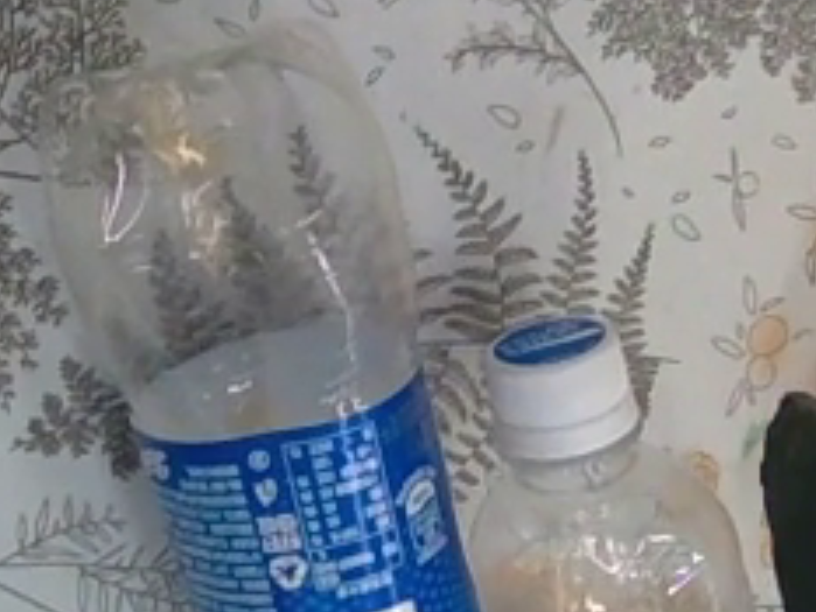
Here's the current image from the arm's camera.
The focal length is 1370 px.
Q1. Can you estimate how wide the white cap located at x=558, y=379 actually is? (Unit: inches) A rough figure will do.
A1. About 1 inch

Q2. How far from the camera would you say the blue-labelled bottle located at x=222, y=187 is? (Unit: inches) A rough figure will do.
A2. About 11 inches

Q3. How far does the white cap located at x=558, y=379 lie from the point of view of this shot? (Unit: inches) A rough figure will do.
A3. About 11 inches

